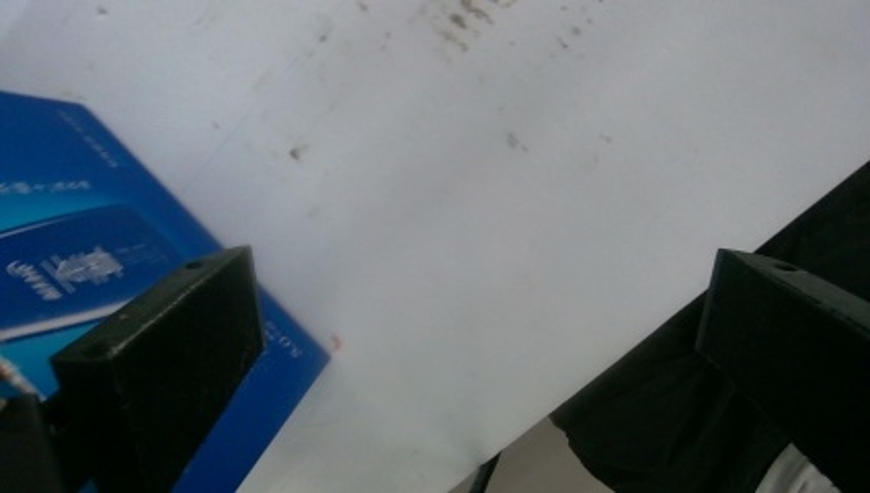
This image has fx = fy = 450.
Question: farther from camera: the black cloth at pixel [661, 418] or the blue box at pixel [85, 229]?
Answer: black cloth

